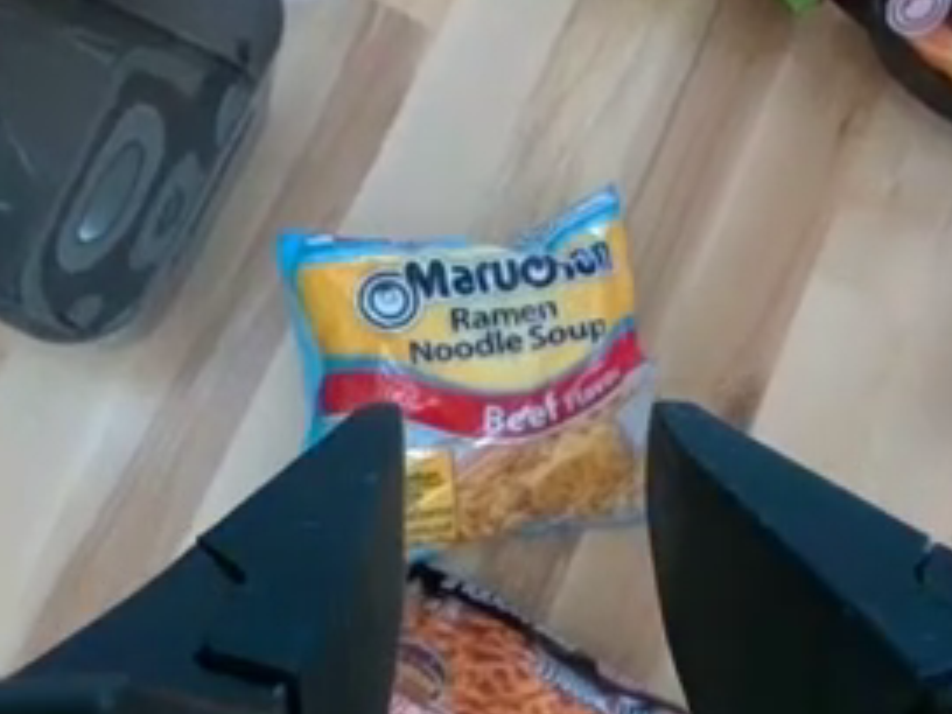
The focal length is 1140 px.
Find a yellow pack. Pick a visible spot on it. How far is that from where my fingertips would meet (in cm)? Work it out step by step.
Where the fingertips would meet: pixel (524, 457), depth ≈ 11.0 cm
Yellow pack: pixel (474, 334), depth ≈ 38.7 cm
Ahead = object depth - fingertip depth = 38.7 - 11.0 = 27.7 cm
Right of the fingertips ≈ 0.9 cm
Down from the fingertips ≈ 0.6 cm
Total distance = sqrt(ahead^2 + right^2 + down^2) = sqrt(27.7^2 + 0.9^2 + 0.6^2) = 27.7 cm
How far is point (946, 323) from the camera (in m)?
0.45
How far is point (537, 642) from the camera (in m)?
0.38
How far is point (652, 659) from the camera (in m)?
0.41
